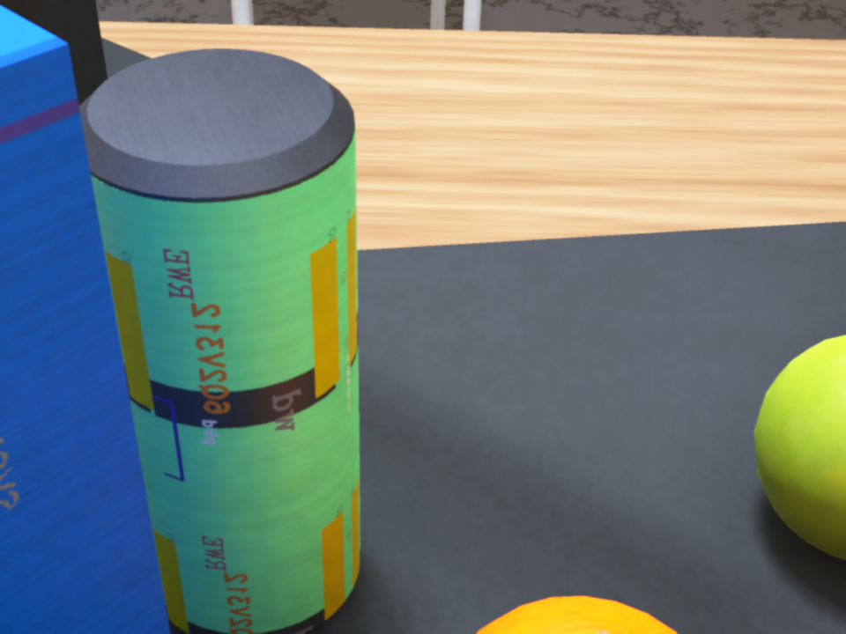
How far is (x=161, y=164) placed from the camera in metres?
0.202

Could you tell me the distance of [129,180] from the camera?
203mm

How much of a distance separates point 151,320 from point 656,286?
0.224 meters

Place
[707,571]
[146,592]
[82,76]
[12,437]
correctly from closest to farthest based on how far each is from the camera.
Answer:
[12,437] < [146,592] < [707,571] < [82,76]

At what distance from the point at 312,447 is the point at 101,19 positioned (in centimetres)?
259.2

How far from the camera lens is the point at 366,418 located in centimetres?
34.8

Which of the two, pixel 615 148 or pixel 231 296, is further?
pixel 615 148

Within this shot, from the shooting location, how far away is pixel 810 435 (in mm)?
285

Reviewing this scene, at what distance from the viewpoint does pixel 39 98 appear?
130mm

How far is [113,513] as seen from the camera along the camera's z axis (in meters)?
0.171

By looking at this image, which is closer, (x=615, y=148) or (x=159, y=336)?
(x=159, y=336)

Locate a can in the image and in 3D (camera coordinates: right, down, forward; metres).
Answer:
[237, 328], at (-0.034, 0.002, 0.219)

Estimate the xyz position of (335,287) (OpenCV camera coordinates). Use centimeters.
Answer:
(-1.7, -0.6, 22.9)

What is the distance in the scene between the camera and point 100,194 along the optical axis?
208 mm

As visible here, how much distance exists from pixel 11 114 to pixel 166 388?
10.8cm

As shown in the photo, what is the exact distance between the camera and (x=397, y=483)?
32.8 cm

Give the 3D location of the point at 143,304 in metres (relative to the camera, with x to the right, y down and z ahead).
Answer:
(-0.052, -0.002, 0.219)

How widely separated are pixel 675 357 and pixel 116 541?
0.775ft
